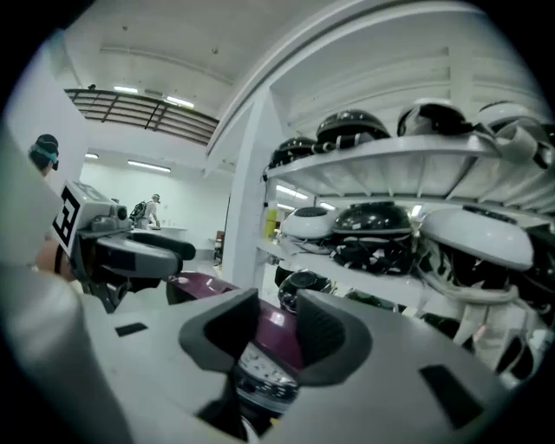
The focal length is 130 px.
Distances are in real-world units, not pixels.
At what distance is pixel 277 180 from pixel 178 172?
4.15 meters

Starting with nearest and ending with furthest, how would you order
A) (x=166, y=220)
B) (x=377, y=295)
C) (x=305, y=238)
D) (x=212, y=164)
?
(x=377, y=295) < (x=305, y=238) < (x=212, y=164) < (x=166, y=220)

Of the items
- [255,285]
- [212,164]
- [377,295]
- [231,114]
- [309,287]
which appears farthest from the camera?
[212,164]

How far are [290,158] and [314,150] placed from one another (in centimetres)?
16.1

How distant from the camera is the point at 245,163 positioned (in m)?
0.78

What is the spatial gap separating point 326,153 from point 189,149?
353.6 cm

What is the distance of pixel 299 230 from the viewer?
565 millimetres

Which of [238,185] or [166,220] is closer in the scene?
[238,185]

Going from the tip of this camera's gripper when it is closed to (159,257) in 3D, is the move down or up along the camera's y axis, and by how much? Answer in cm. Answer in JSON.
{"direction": "up", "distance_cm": 2.0}

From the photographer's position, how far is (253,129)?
795 mm

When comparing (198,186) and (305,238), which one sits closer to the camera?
(305,238)

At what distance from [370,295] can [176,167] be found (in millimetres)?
4933

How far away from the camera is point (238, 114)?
4.034 ft

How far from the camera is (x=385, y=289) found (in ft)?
0.89

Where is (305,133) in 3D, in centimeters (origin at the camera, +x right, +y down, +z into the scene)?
(40.1, -128.4, 161.7)

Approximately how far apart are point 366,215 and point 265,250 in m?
0.51

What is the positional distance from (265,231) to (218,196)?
4.00m

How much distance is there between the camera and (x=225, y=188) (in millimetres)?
4263

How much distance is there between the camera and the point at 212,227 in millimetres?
4110

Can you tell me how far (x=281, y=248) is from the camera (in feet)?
1.99

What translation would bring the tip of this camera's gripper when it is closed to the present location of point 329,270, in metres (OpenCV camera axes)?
(0.182, 0.105, 0.307)

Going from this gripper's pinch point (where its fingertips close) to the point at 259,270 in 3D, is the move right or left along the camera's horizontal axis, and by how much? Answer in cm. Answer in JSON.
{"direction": "left", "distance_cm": 11.0}

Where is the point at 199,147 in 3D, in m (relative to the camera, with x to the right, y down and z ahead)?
(-1.933, -1.874, 2.684)

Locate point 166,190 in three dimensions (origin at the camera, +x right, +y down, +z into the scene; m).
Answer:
(-3.328, -0.998, 3.160)

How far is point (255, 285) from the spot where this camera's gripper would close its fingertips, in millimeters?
823

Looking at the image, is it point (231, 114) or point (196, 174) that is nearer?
point (231, 114)

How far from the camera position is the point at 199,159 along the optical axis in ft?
9.03
